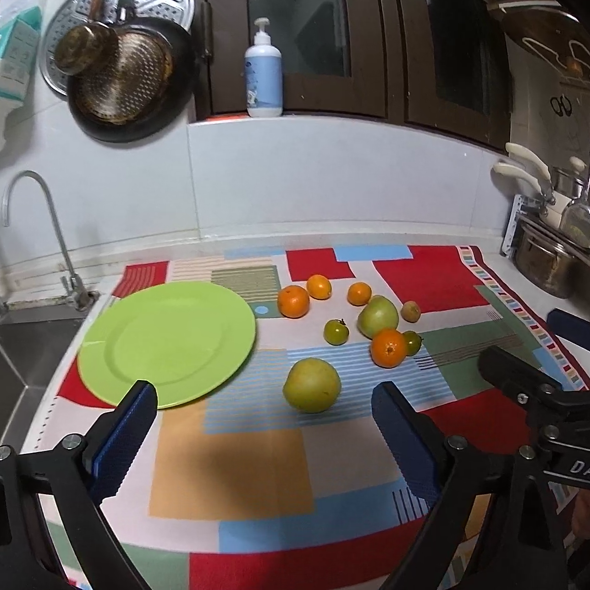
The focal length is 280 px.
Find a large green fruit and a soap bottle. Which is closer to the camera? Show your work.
Large green fruit: pixel (311, 388), depth ≈ 22.4 cm
Soap bottle: pixel (258, 98), depth ≈ 36.2 cm
Depths: 22.4 < 36.2
Closer: large green fruit
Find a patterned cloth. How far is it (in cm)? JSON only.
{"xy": [240, 491], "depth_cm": 18.4}
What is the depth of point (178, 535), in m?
0.150
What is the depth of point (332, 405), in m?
0.249
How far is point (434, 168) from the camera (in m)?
0.428
